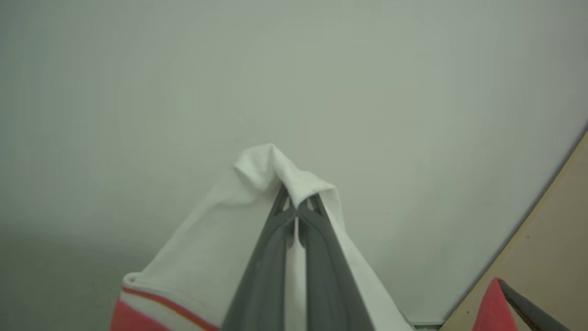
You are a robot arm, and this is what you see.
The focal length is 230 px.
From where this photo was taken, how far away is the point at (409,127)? ~63.7 centimetres
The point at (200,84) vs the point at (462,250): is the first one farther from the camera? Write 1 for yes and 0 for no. 0
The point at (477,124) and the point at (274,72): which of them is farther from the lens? The point at (477,124)
